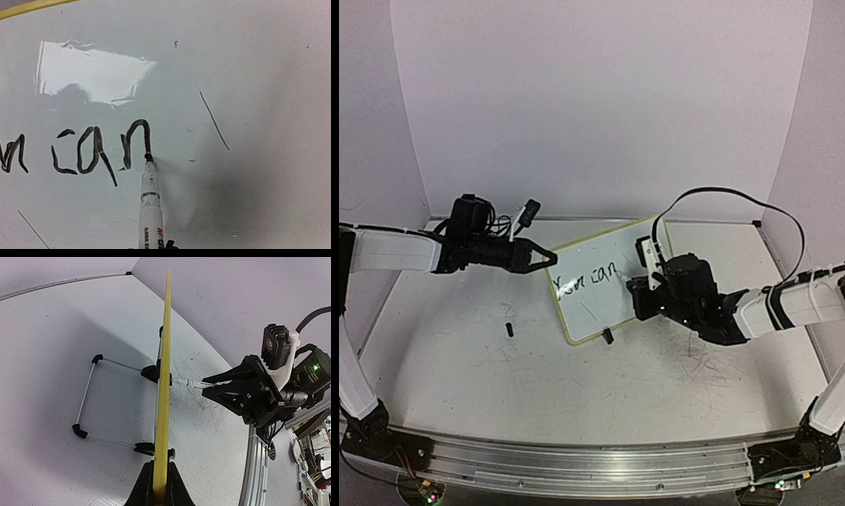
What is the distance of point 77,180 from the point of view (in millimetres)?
133

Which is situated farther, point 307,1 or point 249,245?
point 249,245

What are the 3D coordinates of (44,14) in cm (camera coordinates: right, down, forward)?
(-5.8, -5.4, 11.0)

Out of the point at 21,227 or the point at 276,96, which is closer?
the point at 276,96

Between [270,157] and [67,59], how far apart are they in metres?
0.11

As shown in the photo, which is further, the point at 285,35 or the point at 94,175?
the point at 94,175

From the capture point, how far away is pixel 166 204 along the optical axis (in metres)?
0.13

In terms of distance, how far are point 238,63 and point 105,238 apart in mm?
121

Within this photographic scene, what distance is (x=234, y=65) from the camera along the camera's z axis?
113mm

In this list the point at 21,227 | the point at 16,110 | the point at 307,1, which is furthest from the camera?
the point at 21,227

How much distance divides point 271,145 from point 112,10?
0.10m

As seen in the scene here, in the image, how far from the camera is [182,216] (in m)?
0.14

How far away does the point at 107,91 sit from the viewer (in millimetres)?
119

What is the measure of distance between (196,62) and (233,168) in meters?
0.06

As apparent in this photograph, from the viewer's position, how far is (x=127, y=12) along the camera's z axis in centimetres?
10.8

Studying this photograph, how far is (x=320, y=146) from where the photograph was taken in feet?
0.40

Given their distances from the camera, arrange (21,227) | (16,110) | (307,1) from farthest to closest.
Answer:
(21,227) → (16,110) → (307,1)

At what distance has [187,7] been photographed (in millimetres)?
107

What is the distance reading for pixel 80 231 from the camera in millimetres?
142

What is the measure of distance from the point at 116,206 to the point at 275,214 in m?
0.09

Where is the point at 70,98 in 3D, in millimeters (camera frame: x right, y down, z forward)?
(-47, -13, 121)

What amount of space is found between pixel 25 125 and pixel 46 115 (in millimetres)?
16

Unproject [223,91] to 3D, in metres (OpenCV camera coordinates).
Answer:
(0.027, -0.015, 0.117)
